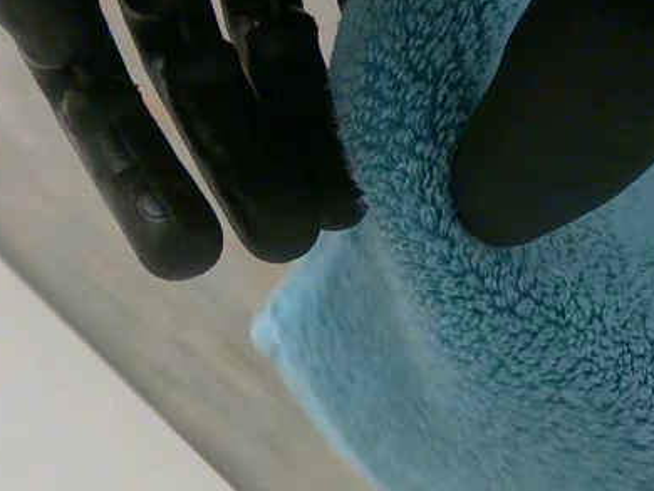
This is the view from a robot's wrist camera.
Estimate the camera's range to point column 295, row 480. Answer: I'd say 59.6 centimeters.
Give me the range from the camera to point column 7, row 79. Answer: Maybe 61.5 centimeters.
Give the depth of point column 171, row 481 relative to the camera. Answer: Approximately 58.1 centimeters.
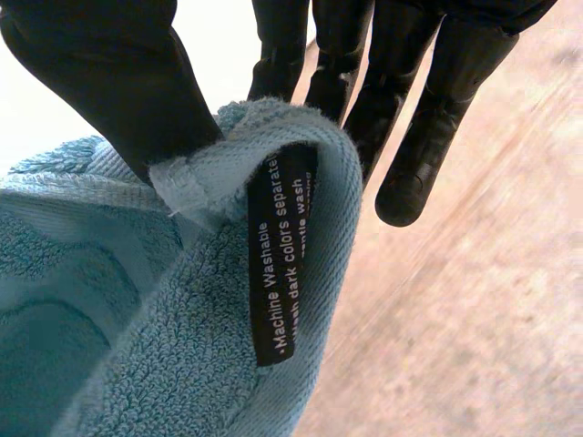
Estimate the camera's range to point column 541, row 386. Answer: I'd say 52.6 centimeters.
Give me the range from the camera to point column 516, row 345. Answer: Maybe 55.3 centimeters.
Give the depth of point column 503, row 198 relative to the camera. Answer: Approximately 62.1 centimeters.
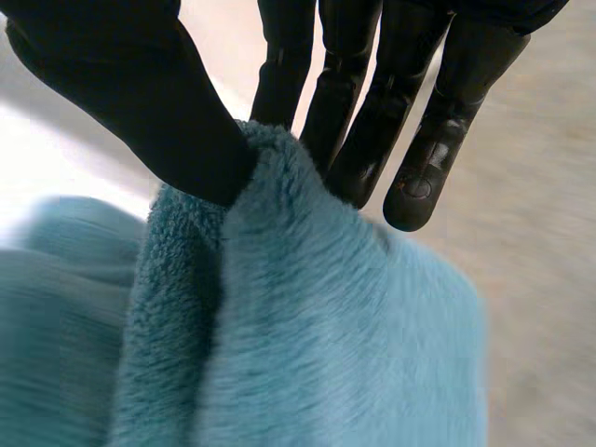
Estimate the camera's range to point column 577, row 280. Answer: I'd say 52.7 centimeters.
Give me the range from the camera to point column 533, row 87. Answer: Maybe 65.9 centimeters.
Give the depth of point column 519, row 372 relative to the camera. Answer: Approximately 53.1 centimeters.
